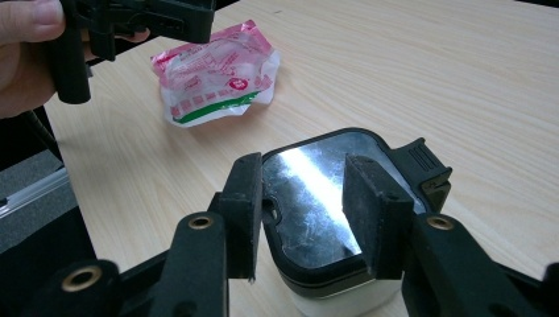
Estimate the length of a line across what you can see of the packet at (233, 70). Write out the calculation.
True span ≈ 14.3 cm
Opposite edges: (162, 98), (278, 54)
Span in the image = sqrt((278 - 162)^2 + (98 - 54)^2) = 124 px
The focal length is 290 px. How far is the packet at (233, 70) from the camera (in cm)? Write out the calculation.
Distance from the camera = focal length * true span / span in the image = 290 * 14.3 / 124 = 33.4 cm
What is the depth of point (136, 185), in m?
0.272
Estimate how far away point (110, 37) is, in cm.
19.5
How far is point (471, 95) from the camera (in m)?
0.290
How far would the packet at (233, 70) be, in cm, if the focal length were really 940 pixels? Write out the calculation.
Distance from the camera = focal length * true span / span in the image = 940 * 14.3 / 124 = 108.4 cm
